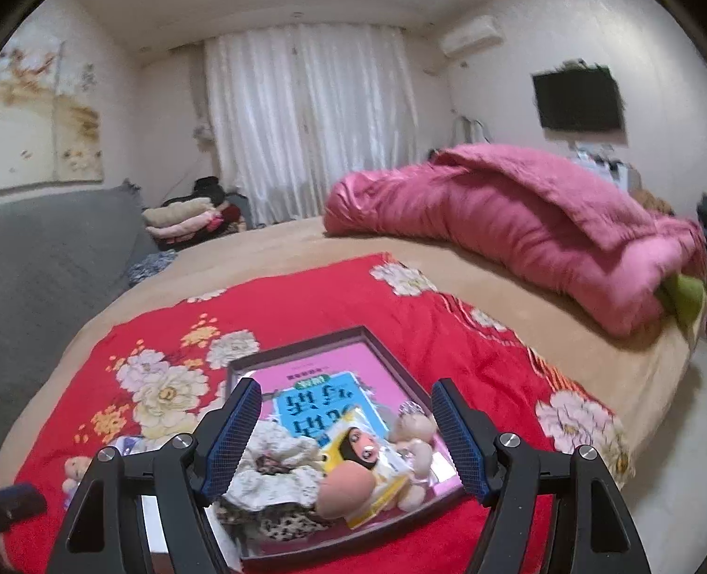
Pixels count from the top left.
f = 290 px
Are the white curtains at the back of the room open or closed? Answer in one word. Closed
Which is at a greater distance from the camera, the tray @ x=387, y=359 or the peach sponge @ x=345, y=493? the tray
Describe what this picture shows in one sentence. A two-fingered gripper is held over a bed with a red floral cover, where a box holds hair scrunchies, a small plush toy, a yellow packet and other small items, with a pink quilt bundled behind it.
Find the distance between the pale little bear @ x=415, y=434 and the camera. Give it in centimetres. 24.8 cm
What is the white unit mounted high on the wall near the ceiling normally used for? It is used to cool or heat the air in the room.
